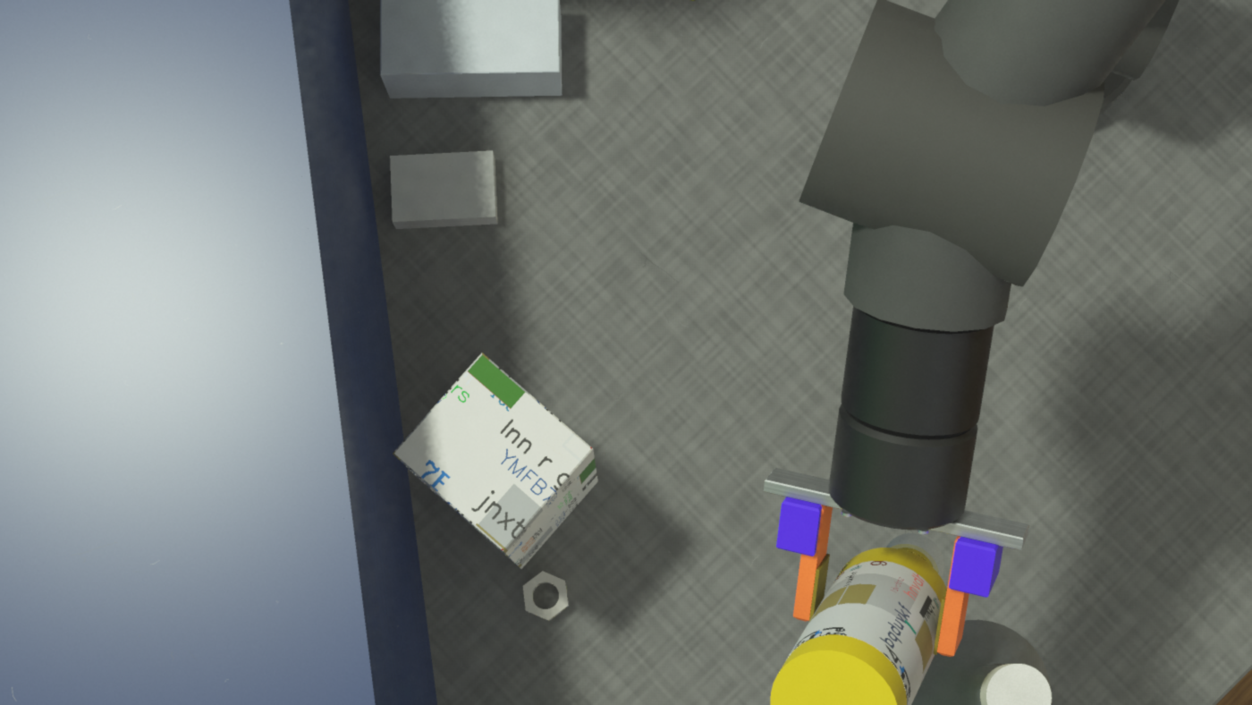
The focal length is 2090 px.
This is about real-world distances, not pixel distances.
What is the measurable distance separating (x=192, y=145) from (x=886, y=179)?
0.349 m

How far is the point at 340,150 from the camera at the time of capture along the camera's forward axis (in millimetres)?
1144

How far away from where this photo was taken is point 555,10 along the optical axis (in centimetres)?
126.8

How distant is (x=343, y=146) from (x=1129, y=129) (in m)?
0.496

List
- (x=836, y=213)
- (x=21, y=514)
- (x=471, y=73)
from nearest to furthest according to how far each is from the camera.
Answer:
1. (x=836, y=213)
2. (x=21, y=514)
3. (x=471, y=73)

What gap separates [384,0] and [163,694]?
49.1 centimetres

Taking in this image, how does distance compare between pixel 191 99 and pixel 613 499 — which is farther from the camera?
pixel 613 499

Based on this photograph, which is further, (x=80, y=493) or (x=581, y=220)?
(x=581, y=220)

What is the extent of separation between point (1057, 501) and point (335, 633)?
51.1 cm

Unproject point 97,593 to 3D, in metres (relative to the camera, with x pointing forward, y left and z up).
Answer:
(0.959, 0.243, -0.111)

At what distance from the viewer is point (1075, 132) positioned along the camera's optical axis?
0.821m

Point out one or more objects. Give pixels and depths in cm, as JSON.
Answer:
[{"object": "nut", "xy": [537, 581], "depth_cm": 125.5}, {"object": "block", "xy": [470, 47], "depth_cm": 126.5}]

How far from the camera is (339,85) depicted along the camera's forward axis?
3.904ft

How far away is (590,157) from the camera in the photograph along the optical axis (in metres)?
1.309

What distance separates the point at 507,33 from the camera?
1266 millimetres

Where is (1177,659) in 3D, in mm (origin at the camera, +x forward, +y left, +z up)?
(1262, -333, -186)

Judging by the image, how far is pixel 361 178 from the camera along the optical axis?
1.246 meters

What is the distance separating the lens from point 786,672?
0.881m
